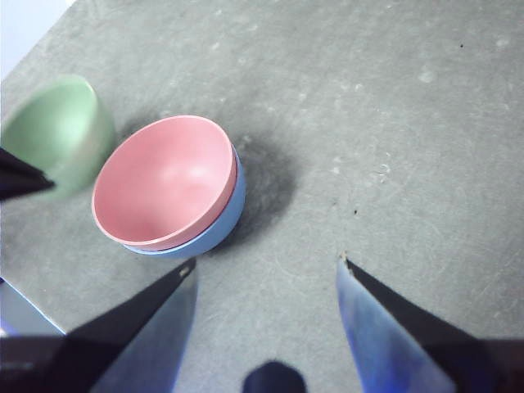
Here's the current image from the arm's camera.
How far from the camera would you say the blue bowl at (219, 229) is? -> 34.1 cm
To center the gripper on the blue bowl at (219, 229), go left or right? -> left
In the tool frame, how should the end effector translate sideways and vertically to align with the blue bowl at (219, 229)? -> 4.5 cm left / 8.0 cm down
